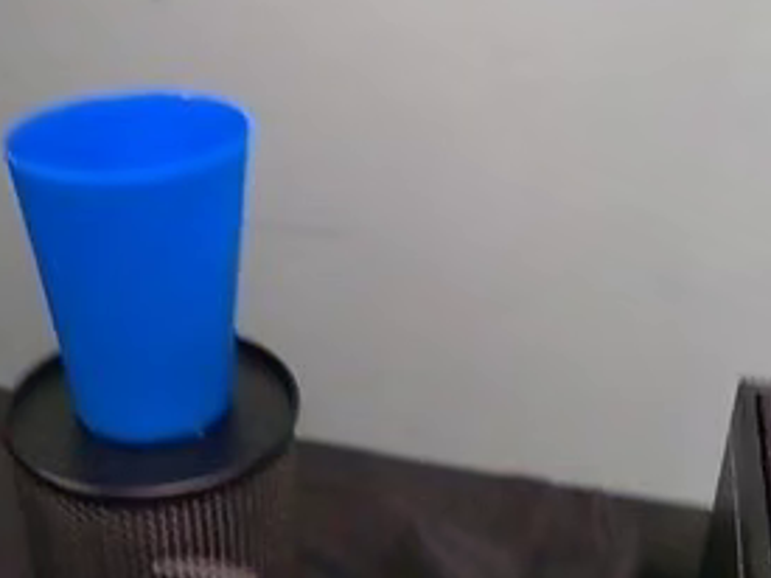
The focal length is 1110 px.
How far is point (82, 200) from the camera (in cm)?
25.7
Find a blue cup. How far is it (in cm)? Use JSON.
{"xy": [127, 180], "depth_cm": 25.2}
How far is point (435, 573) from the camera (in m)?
0.382
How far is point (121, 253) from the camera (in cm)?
26.3
